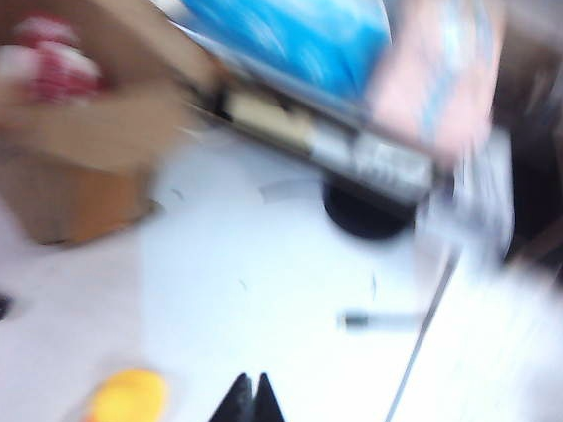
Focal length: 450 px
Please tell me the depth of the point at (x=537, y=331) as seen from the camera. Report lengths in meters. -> About 0.443 meters from the camera.
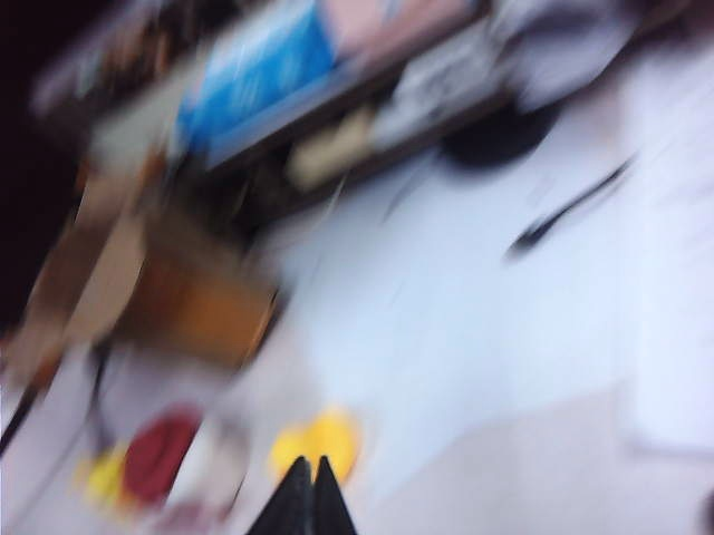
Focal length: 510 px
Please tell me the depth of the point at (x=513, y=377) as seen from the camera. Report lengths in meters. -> About 0.283 meters from the camera.
